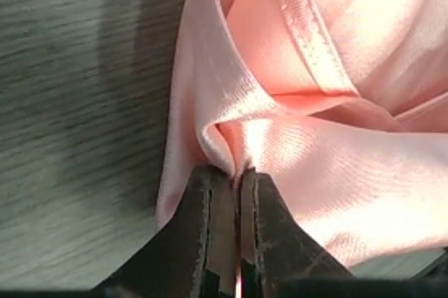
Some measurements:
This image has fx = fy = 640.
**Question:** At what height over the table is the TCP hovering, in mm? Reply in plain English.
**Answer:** The tips are 18 mm up.

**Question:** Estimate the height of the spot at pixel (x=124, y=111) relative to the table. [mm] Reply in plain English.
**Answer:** It's 0 mm up.

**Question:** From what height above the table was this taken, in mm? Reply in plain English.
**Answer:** It's 98 mm up.

